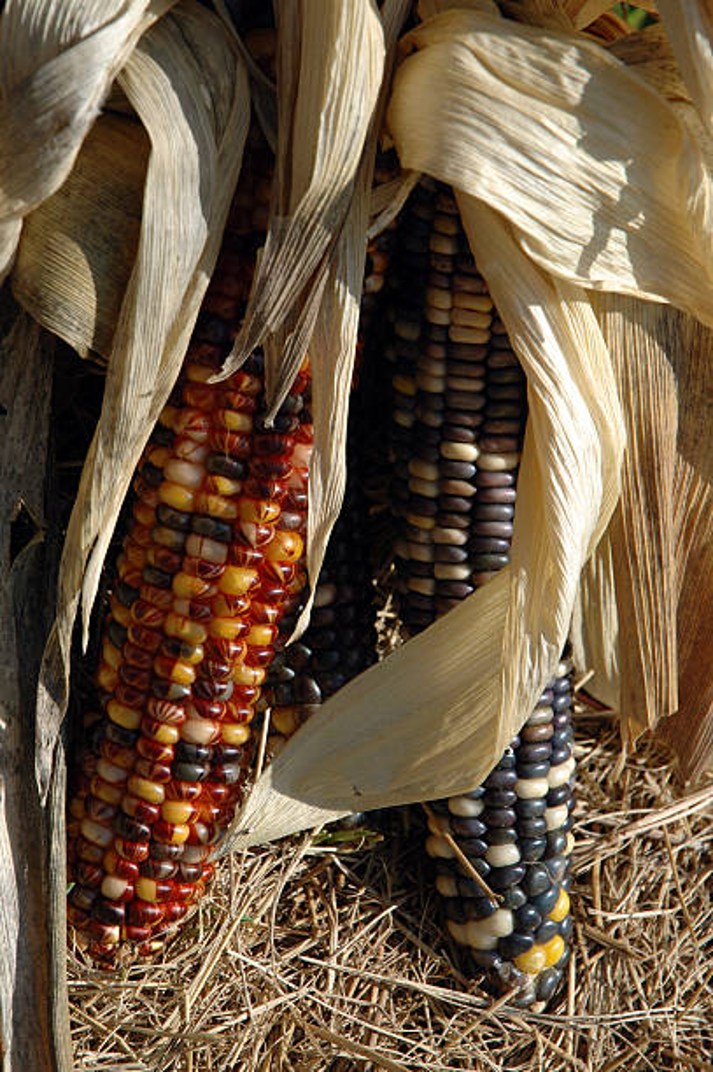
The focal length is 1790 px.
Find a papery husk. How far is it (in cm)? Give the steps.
Location: (494, 624)
Edges: (368, 808), (594, 319)
Span in the image = √((594 − 368)² + (808 − 319)²) = 539 px
Actual span ≈ 11.9 cm
Depth = focal length × actual span ÷ span in the image = 1790 × 11.9 ÷ 539 = 39.5 cm
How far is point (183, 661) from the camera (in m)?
0.392
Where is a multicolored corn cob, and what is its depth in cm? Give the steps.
Location: (458, 561)
Edges: (423, 183), (528, 1002)
Span in the image = √((528 − 423)² + (1002 − 183)²) = 826 px
Actual span ≈ 18.9 cm
Depth = focal length × actual span ÷ span in the image = 1790 × 18.9 ÷ 826 = 41.0 cm
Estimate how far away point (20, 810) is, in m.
0.398
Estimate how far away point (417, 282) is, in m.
0.396
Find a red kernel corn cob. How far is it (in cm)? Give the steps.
Location: (184, 643)
Edges: (111, 959), (232, 254)
Span in the image = √((232 − 111)² + (959 − 254)²) = 715 px
Actual span ≈ 15.7 cm
Depth = focal length × actual span ÷ span in the image = 1790 × 15.7 ÷ 715 = 39.3 cm
